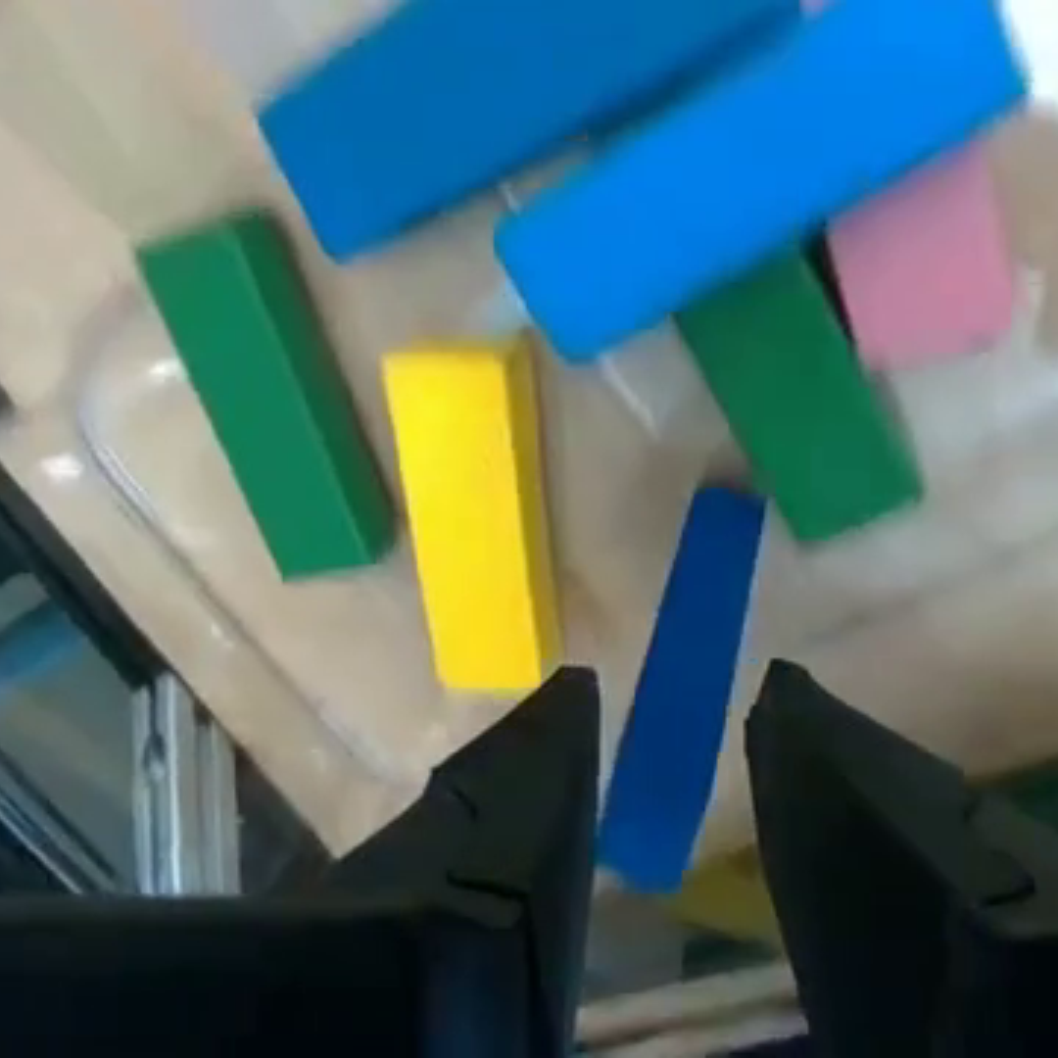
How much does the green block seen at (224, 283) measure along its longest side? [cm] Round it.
7 cm

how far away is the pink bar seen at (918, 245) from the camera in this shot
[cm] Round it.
15 cm

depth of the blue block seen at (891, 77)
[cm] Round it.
13 cm

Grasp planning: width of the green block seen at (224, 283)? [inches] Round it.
1 in

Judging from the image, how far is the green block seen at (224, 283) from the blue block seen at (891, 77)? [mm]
127 mm

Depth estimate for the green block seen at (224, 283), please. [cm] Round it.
19 cm

